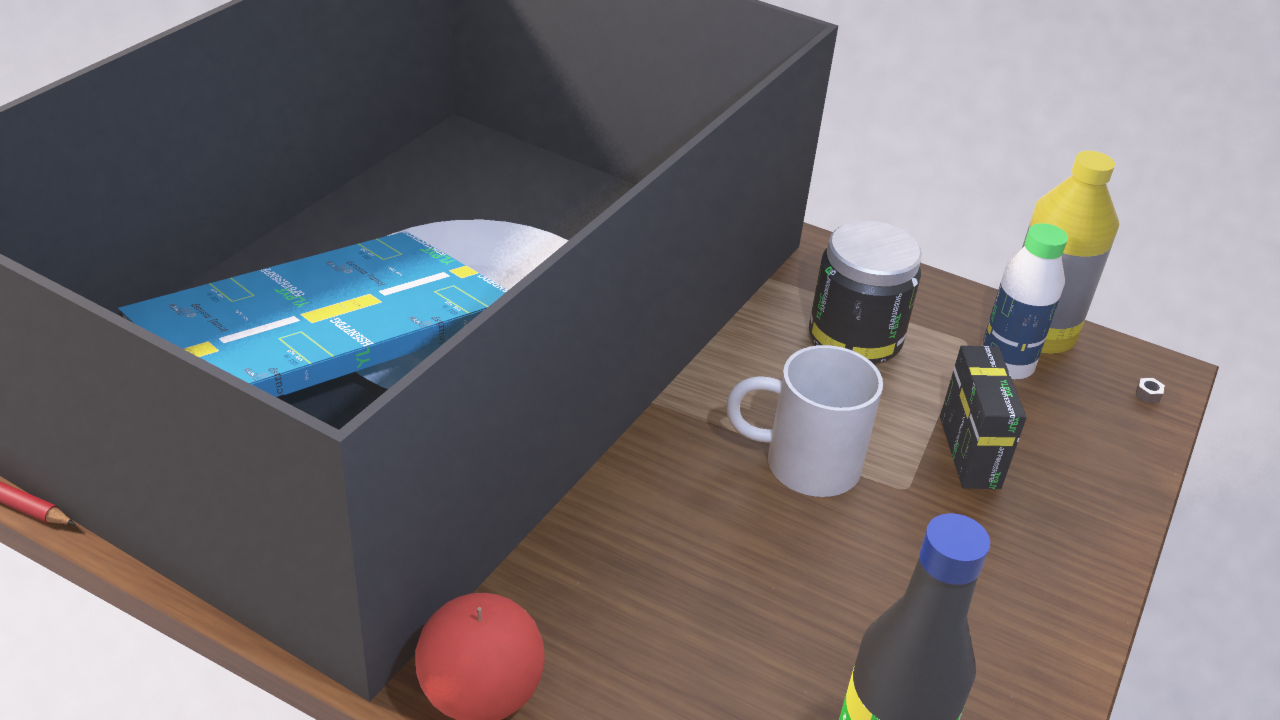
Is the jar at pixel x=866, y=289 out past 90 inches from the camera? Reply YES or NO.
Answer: NO
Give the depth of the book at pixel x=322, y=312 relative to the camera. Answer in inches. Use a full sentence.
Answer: The distance from the camera to the book at pixel x=322, y=312 is 38.4 inches.
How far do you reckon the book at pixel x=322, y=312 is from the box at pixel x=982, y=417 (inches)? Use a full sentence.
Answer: distance from the book at pixel x=322, y=312 to the box at pixel x=982, y=417 is roughly 19.4 inches
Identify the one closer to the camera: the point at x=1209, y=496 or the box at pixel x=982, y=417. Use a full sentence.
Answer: For the point at x=1209, y=496 versus the box at pixel x=982, y=417, closer to the camera is the box at pixel x=982, y=417.
